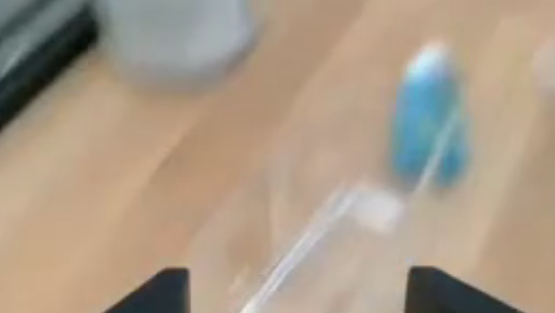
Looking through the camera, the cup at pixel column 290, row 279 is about 13.9 in away.
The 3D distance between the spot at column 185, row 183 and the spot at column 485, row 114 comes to 7.2 in.
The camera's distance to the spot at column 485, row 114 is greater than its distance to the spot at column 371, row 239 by 2.2 in.
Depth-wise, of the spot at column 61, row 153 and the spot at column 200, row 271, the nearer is the spot at column 200, row 271.
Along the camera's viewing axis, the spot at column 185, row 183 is 15.8 in out.
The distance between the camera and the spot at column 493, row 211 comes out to 14.8 in.
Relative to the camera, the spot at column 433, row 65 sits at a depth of 16.9 in.
